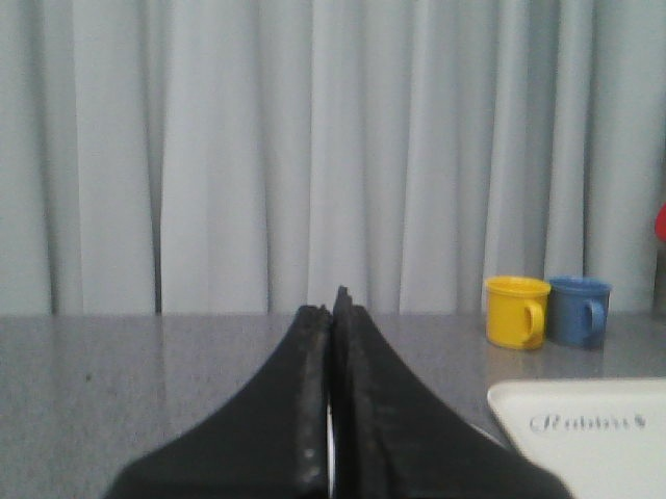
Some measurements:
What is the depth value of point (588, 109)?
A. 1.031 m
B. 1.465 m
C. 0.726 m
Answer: C.
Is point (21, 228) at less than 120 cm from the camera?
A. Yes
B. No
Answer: A.
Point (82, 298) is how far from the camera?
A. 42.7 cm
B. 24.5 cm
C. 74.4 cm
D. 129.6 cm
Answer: C.
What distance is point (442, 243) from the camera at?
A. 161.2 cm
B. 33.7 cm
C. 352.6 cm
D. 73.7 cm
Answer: D.
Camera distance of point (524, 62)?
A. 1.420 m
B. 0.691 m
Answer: B.
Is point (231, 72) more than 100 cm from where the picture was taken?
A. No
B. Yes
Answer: A.
